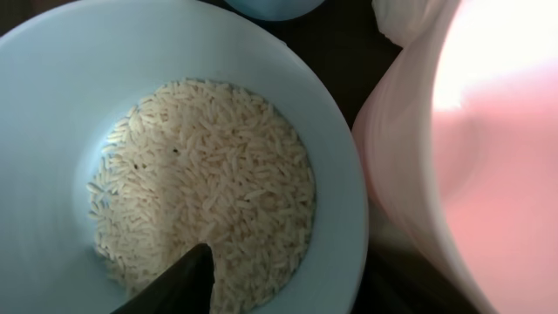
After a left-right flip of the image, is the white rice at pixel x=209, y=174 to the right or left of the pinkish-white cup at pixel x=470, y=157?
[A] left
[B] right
B
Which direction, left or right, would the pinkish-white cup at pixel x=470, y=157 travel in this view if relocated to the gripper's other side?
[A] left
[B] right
A
